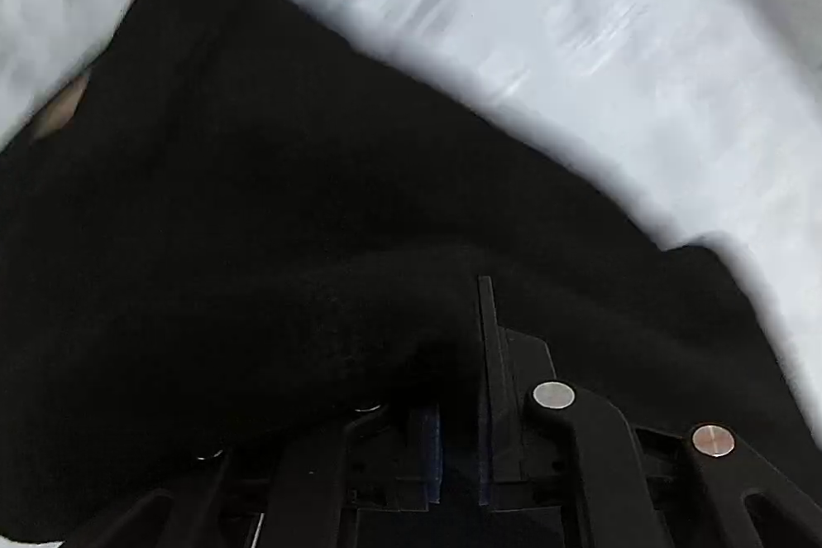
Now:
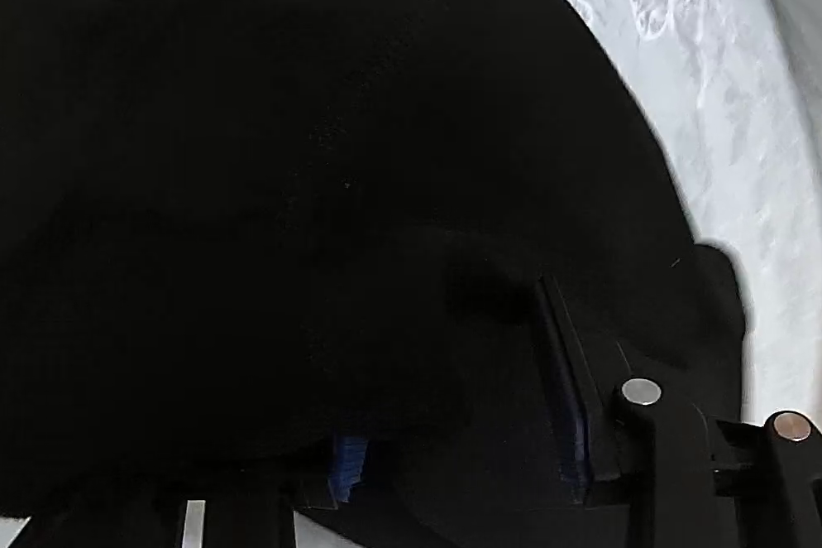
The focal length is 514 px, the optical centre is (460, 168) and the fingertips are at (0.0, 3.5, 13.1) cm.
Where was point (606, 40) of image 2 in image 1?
[532, 96]
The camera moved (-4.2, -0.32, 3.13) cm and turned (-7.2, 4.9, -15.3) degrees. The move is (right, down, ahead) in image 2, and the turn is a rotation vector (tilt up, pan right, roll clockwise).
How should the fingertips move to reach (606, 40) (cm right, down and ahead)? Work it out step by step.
Match in image 1: (532, 96)
Lens distortion: small
With the camera's turn undone = (532, 96) rotated by (7.2, -4.9, 15.3) degrees = (515, 47)
Shift in x = 515 - 606 = -91 px
Pixels from centre = 515 - 460 = 55 px
Depth = (focal length * move right - pixels from centre * move ahead) / shift = (514 * (-4.2) - 55 * 3.13) / (-91) = (-2158.8 - 172.15) / (-91) = -2330.95 / (-91) = 25.6 cm
Right of the camera ~ 7.7 cm
Down from the camera ~ -6.7 cm
From the fingertips = (right, down, depth) - fingertips = (7.7, -6.7, 25.6) - (0.0, 3.5, 13.1) = (7.7, -10.2, 12.5) cm
Between the fingers? no
